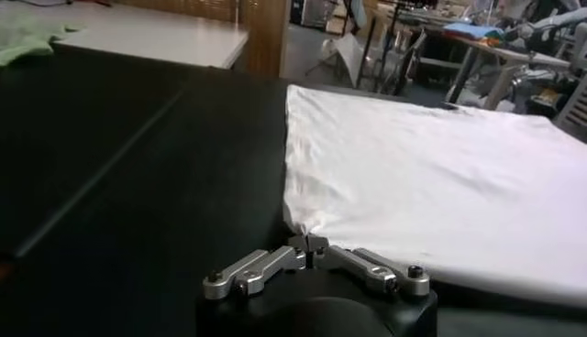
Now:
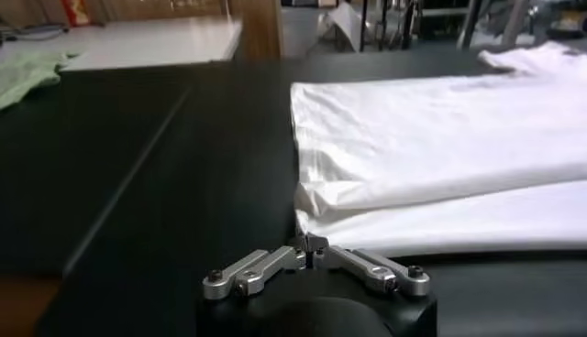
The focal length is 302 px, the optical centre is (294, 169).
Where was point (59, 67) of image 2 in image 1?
[54, 39]
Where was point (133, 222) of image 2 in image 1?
[98, 217]
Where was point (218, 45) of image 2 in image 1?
[221, 52]
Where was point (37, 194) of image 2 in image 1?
[2, 168]
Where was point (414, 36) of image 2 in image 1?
[409, 79]
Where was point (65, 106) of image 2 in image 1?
[52, 81]
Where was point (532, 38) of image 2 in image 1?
[512, 106]
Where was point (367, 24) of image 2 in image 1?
[367, 58]
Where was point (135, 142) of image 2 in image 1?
[117, 134]
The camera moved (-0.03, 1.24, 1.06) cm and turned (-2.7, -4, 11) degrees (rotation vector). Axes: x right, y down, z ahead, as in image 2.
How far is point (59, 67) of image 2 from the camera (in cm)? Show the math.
In image 1: (54, 39)
Lens distortion: small
Without the rotation = (54, 39) rotated by (2.7, 4, -11) degrees = (62, 74)
Disparity in y = 74 - 67 = 7 px, too small to triangulate
Depth by eye ≈ 65.4 cm
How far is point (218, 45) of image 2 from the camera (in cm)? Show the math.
In image 1: (221, 52)
Lens distortion: small
Without the rotation = (221, 52) rotated by (2.7, 4, -11) degrees = (220, 52)
Disparity in y = 52 - 45 = 7 px, too small to triangulate
Depth by eye ≈ 77.3 cm
